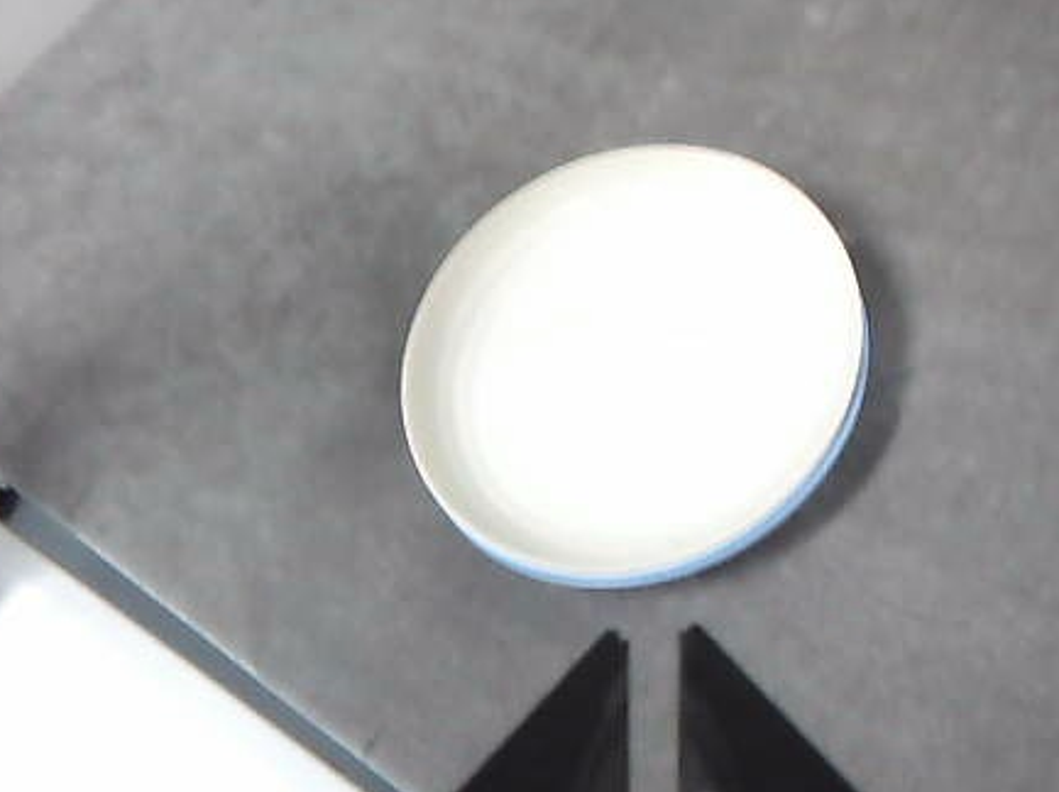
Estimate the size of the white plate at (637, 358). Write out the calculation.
Real size ≈ 20.1 cm
Edges: (438, 497), (835, 233)
Size in the image = √((835 − 438)² + (497 − 233)²) = 477 px
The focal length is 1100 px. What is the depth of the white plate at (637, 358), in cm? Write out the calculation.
Depth = focal length × real size / size in the image = 1100 × 20.1 / 477 = 46.4 cm
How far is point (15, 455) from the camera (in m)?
0.579
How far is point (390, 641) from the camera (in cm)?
46.4
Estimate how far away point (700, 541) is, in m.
0.425
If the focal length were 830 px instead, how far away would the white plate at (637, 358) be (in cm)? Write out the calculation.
Depth = focal length × real size / size in the image = 830 × 20.1 / 477 = 35.0 cm
